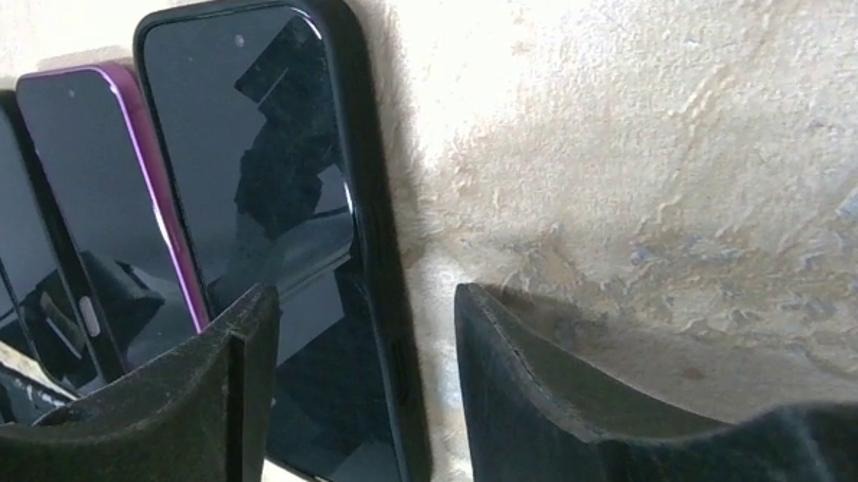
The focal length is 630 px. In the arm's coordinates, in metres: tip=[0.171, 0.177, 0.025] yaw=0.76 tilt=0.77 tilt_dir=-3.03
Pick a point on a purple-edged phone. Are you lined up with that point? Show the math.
Purple-edged phone: pixel (84, 108)
Spot straight below the gripper: (381, 285)
Offset right in the picture ≈ -0.117 m
Offset up in the picture ≈ 0.025 m
Picture right, in the arm's axes = (cos(yaw), sin(yaw)) = (cos(0.76), sin(0.76)) = (0.725, 0.689)
Picture up, in the arm's axes = (-sin(yaw), cos(yaw)) = (-0.689, 0.725)
Move = offset right * picture right + offset up * picture up = -0.117 * (0.725, 0.689) + 0.025 * (-0.689, 0.725) = (-0.102, -0.062) m
New position = tip + move = (0.171, 0.177) + (-0.102, -0.062) = (0.069, 0.115) m
Length of the move = sqrt((-0.102)^2 + (-0.062)^2) = 0.119 m
Lined up (within 0.02 m)? 0.119 >= 0.02, so no
